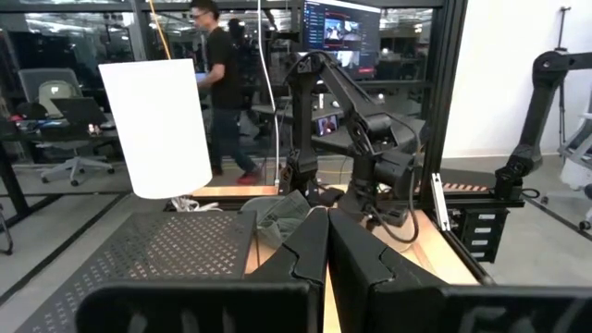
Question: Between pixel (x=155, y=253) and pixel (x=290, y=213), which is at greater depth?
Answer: pixel (x=290, y=213)

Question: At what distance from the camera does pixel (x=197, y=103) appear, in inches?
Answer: 22.4

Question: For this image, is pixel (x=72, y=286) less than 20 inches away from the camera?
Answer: Yes.

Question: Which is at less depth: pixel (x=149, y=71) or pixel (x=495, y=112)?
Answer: pixel (x=149, y=71)

